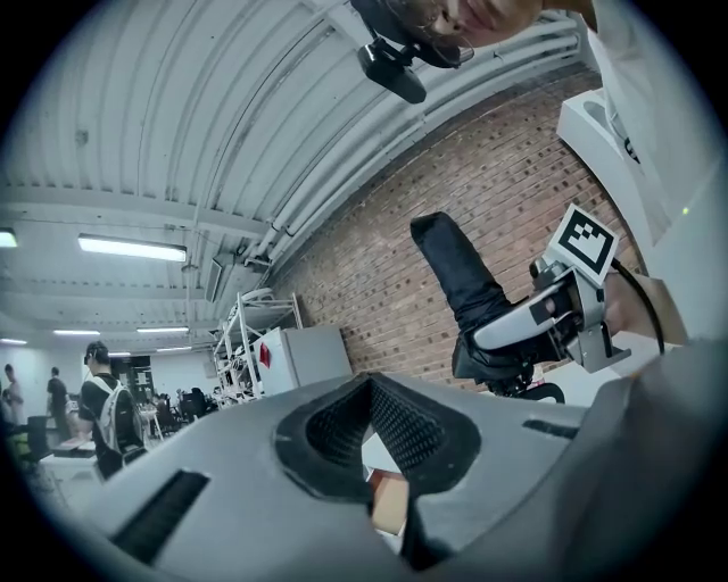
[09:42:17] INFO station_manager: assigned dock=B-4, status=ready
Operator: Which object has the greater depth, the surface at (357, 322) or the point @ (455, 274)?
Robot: The surface at (357, 322).
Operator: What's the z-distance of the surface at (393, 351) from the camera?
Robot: 1.20 m.
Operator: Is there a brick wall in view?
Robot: Yes, there is a brick wall in view.
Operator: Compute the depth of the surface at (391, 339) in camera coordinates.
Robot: 1.21 m.
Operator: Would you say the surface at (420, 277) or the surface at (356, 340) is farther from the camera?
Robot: The surface at (356, 340).
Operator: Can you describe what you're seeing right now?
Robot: A wide, round view of a workshop-like room with a brick wall, a white ceiling with long lights, a few people in the background, and a gripper device with a black-and-white square marker held up nearby.
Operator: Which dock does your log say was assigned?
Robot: B-4
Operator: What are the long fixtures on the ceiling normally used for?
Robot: Lighting the room
